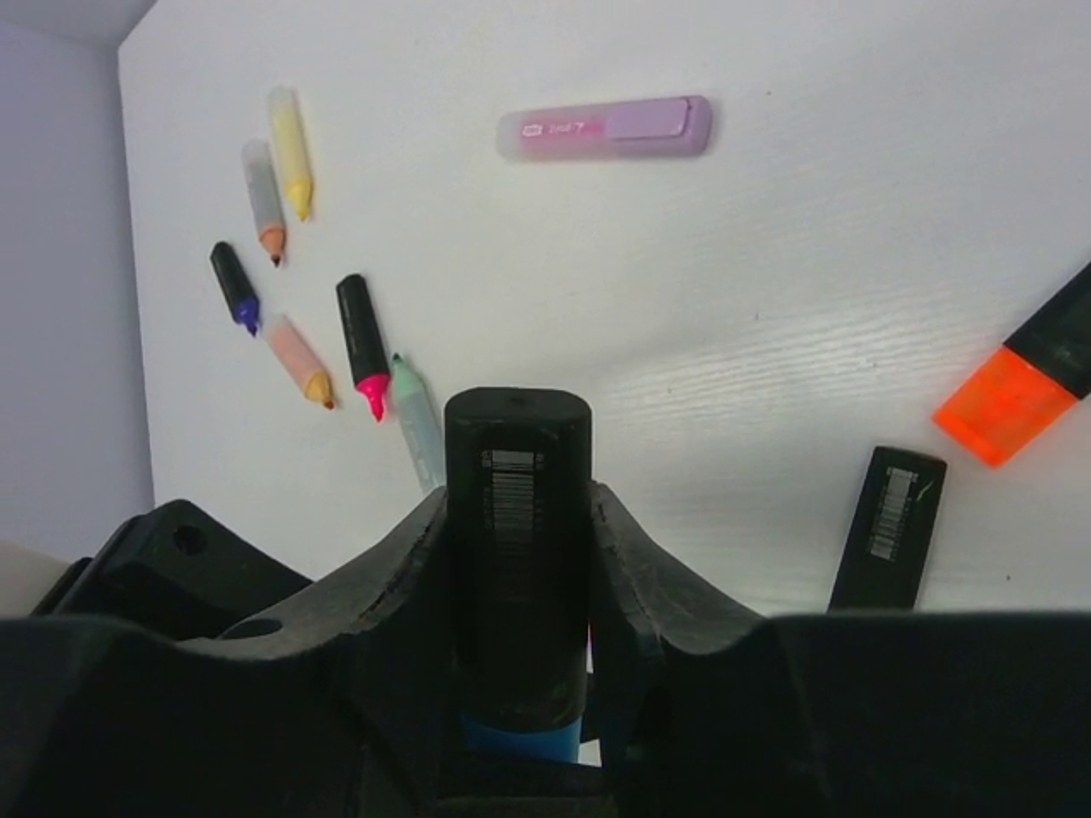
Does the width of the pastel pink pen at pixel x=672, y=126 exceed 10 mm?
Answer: yes
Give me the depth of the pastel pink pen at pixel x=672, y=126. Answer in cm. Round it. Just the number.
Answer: 28
